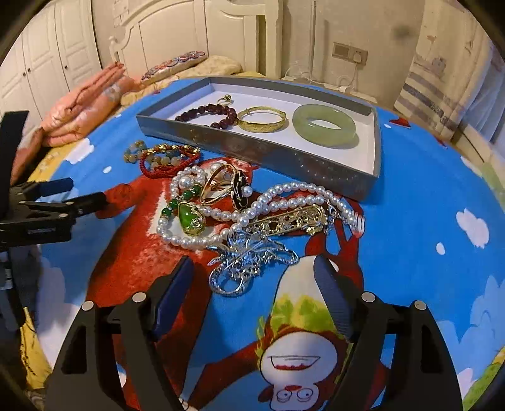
the green pendant located at column 192, row 220 camera distance - 130mm.
width of the green pendant located at column 192, row 220 - 17mm.
camera-to-silver brooch located at column 244, row 254 distance - 120mm.
